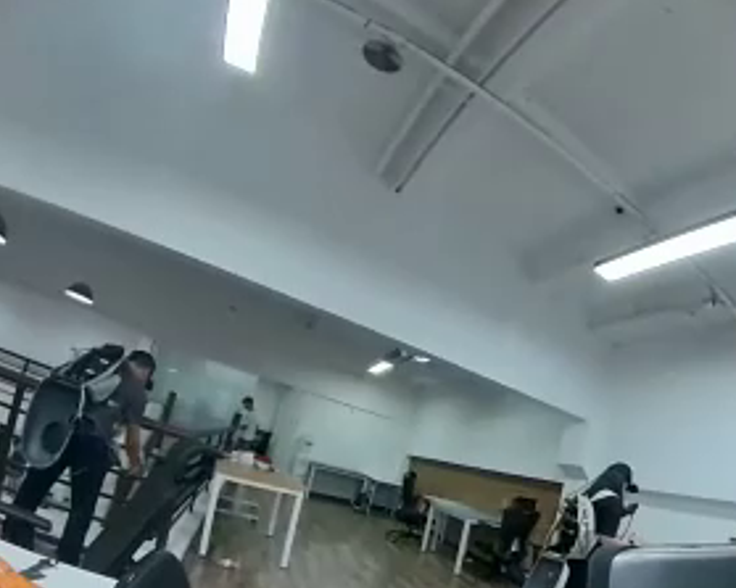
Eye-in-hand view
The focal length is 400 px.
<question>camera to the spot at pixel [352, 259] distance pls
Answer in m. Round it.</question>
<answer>Maybe 3.5m.</answer>
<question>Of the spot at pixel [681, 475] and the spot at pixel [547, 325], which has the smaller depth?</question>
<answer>The spot at pixel [681, 475] is closer to the camera.</answer>
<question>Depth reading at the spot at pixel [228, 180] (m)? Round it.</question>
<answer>The depth is 3.4m.</answer>
